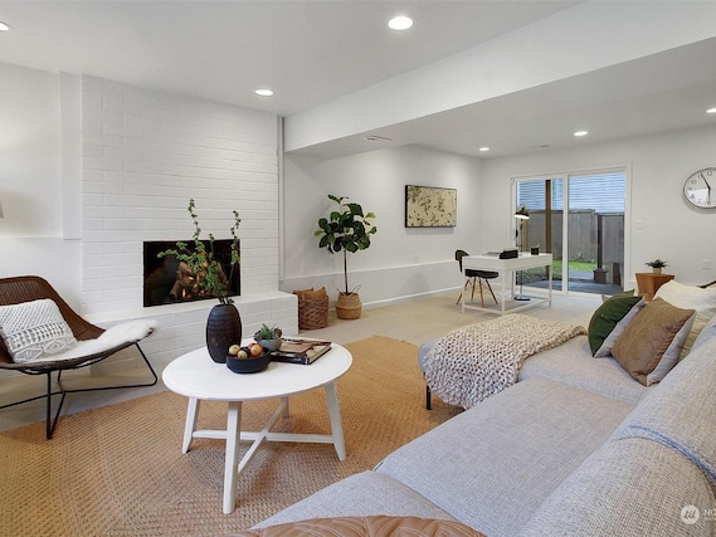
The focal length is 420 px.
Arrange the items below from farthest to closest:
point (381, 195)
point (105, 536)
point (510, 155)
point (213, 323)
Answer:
1. point (510, 155)
2. point (381, 195)
3. point (213, 323)
4. point (105, 536)

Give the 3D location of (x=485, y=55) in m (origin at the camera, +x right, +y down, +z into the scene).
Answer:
(0.88, -1.46, 2.84)

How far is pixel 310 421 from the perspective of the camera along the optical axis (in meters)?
2.54

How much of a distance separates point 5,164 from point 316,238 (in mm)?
3053

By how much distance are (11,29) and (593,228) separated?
7.03m

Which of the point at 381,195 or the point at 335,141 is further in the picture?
the point at 381,195

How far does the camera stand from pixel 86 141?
11.7 feet

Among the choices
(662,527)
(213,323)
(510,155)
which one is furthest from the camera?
(510,155)

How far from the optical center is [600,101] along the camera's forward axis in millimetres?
2812

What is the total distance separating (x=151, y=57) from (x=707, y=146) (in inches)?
248

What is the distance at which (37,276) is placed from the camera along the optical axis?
3429 millimetres

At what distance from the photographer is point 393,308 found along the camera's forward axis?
19.4 feet

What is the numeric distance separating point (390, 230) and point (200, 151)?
117 inches

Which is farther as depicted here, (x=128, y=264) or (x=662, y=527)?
(x=128, y=264)

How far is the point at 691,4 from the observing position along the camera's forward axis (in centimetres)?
200

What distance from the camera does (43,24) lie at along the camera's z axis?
2668 millimetres

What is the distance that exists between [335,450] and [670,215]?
5731mm

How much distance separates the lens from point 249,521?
1.70 metres

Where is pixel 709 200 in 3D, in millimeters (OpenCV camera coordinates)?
(4475, -867, 5170)

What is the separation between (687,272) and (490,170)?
3.48 metres

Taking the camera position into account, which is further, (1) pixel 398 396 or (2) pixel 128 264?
(2) pixel 128 264

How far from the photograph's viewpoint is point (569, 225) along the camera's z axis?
6715 mm

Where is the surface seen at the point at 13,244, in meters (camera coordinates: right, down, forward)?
(-2.70, -0.19, 3.36)
